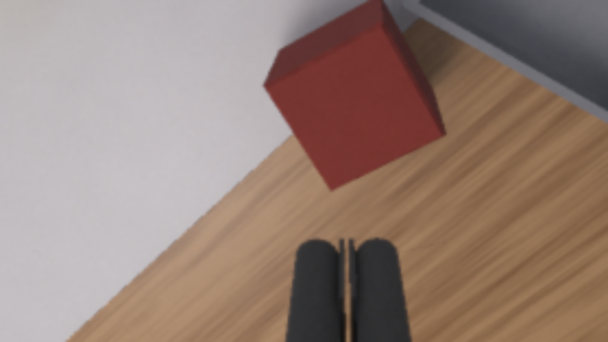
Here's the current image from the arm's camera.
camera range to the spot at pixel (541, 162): 274 mm.
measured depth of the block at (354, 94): 218 mm.
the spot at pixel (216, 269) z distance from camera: 315 mm.
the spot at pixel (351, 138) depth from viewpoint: 225 mm.
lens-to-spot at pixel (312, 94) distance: 219 mm.
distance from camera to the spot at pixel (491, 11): 243 mm.
